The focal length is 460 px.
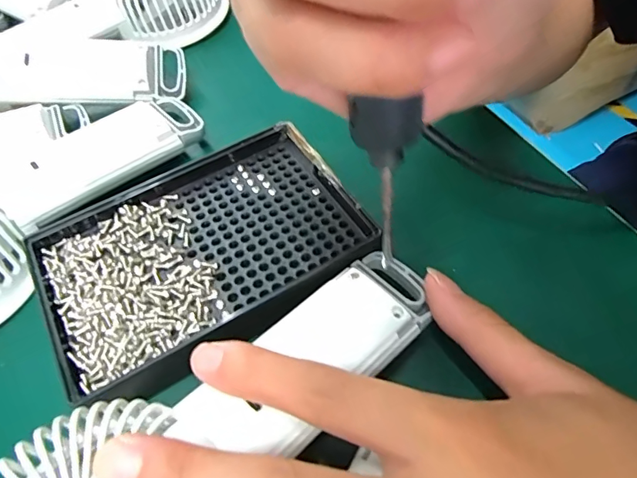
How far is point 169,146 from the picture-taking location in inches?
9.64

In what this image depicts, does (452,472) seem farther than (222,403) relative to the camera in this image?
No

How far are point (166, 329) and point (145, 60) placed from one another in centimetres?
17.7

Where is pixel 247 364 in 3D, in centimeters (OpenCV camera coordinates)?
(-2.3, 4.1, 14.8)

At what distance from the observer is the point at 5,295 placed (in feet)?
0.677

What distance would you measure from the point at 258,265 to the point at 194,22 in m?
0.212

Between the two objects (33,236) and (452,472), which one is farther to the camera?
(33,236)

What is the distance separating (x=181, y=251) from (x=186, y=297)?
0.082 ft

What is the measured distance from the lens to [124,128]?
244mm

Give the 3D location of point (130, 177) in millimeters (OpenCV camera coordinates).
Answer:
(-99, -33, 240)

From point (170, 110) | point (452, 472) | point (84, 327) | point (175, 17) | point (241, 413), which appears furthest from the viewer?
point (175, 17)

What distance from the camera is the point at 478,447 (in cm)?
11.8

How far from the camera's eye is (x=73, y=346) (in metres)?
0.182

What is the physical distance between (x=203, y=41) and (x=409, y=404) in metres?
0.294

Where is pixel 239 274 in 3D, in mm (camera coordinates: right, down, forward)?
(-35, 16, 200)

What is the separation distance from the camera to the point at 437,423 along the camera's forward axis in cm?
12.5

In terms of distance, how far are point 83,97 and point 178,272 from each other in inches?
5.54

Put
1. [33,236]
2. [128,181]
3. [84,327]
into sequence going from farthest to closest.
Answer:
[128,181] > [33,236] > [84,327]

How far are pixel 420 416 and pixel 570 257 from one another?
13.6cm

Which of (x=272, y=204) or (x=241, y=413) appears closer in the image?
(x=241, y=413)

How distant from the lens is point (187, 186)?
232mm

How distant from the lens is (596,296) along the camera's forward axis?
0.210m

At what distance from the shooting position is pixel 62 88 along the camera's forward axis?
0.868 ft
